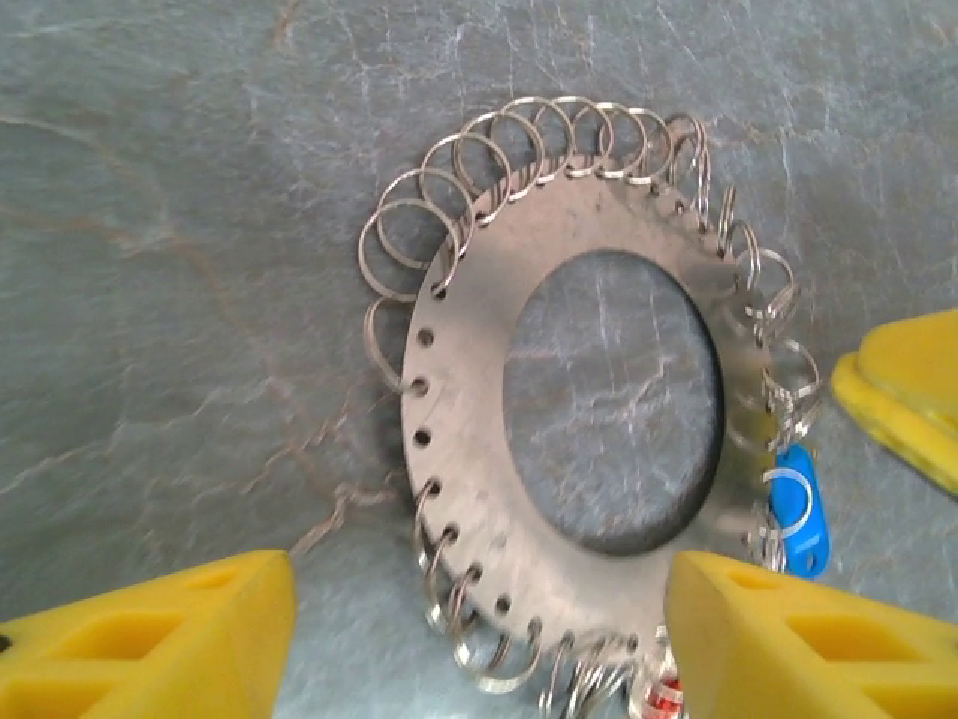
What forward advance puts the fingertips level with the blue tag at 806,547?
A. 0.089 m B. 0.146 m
A

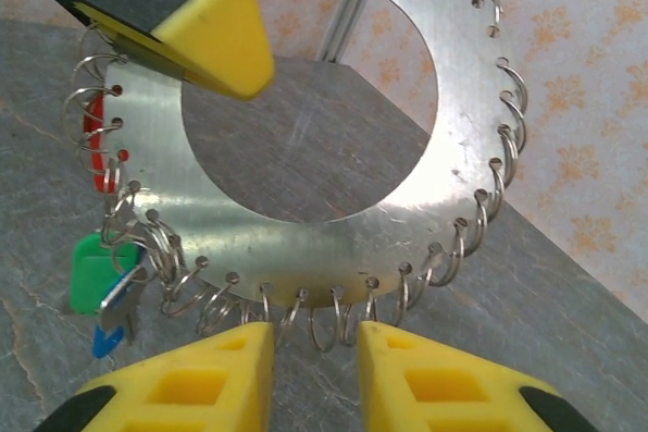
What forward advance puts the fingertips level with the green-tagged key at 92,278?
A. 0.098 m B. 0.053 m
B

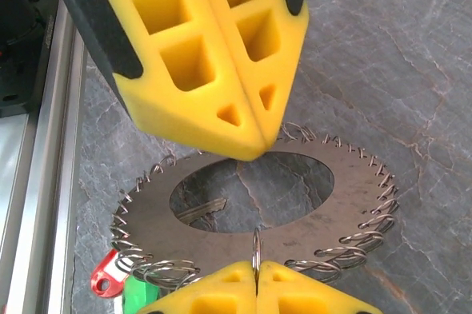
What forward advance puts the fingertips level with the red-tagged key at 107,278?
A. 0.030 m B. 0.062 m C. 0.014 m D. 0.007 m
B

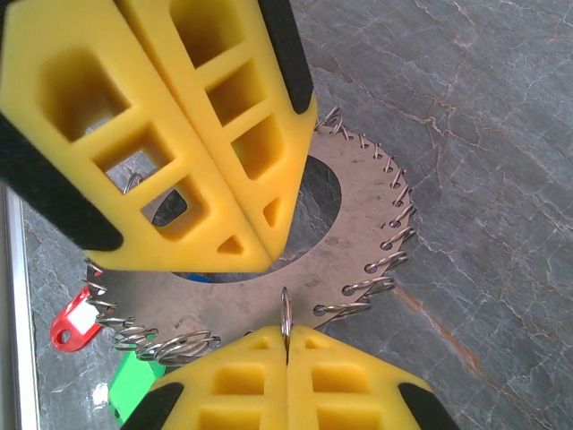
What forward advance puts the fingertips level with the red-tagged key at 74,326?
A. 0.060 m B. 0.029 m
A

